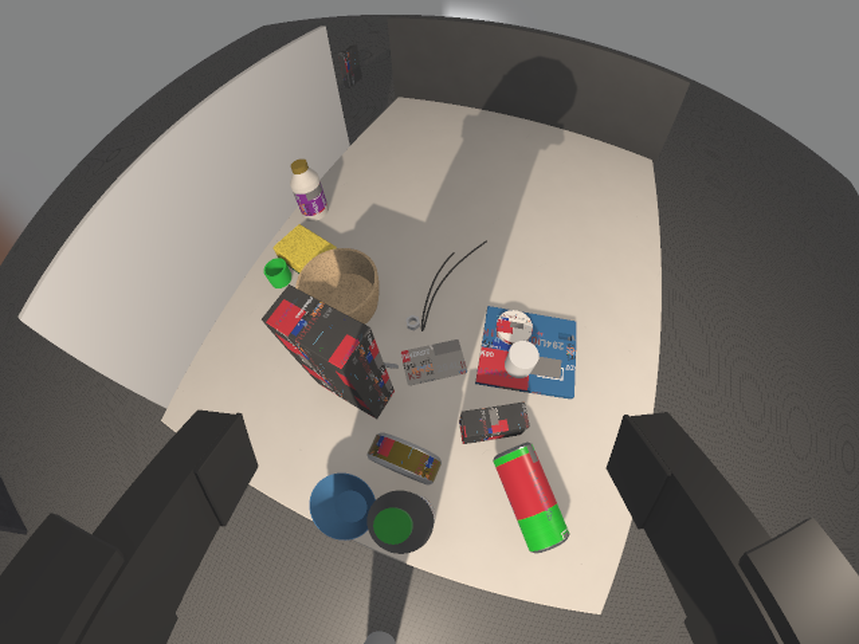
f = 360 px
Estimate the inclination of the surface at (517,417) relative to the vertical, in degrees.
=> 90 degrees.
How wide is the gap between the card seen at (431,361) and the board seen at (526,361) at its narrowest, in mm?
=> 13 millimetres.
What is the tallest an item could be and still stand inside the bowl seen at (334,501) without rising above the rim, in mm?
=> 43 millimetres.
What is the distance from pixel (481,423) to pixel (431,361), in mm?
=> 131 millimetres.
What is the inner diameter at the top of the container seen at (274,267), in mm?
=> 35 millimetres.
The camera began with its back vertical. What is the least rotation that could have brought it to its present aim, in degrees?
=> 62 degrees.
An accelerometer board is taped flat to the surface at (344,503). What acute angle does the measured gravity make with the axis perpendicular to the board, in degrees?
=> 1 degree.
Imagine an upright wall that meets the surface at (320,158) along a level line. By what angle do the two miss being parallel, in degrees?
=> 0 degrees.
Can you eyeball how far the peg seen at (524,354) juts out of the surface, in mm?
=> 36 millimetres.
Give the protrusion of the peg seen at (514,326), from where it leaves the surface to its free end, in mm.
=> 9 millimetres.
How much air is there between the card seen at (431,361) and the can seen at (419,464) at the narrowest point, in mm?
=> 84 millimetres.
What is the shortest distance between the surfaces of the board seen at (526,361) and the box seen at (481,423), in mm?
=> 31 millimetres.
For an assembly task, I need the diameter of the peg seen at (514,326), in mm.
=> 54 millimetres.
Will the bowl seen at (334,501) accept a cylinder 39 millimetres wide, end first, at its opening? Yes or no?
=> Yes.
